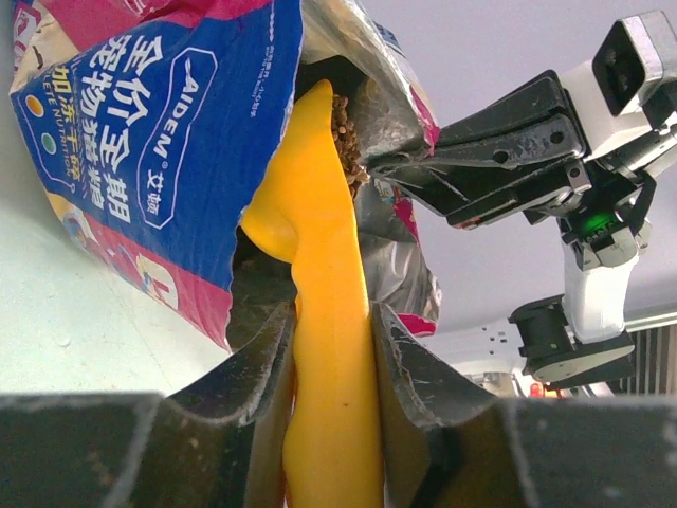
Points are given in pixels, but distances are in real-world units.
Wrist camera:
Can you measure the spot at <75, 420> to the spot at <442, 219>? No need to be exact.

I'd say 86cm.

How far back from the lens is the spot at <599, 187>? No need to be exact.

It's 36cm away.

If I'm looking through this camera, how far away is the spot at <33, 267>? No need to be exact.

The spot at <33, 267> sits about 29cm away.

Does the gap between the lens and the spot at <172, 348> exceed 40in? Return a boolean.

False

